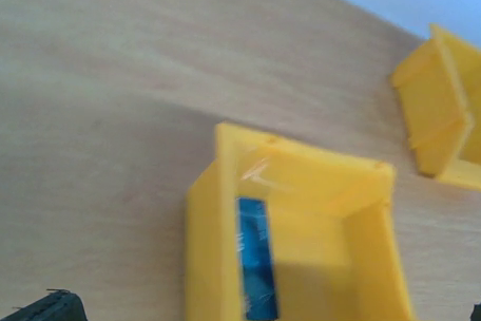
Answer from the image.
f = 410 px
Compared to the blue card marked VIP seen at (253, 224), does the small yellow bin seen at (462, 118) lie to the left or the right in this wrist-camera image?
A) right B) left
A

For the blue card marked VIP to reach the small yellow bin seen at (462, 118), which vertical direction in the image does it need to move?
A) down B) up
B

